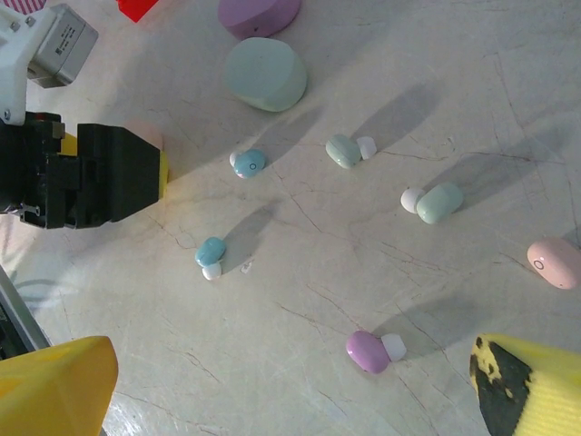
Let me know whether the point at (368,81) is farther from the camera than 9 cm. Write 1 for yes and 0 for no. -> 1
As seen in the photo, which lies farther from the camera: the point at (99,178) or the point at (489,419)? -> The point at (99,178).
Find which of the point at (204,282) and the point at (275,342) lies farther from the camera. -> The point at (204,282).
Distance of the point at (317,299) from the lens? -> 19.8 cm.
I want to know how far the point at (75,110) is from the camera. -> 38.7 cm.
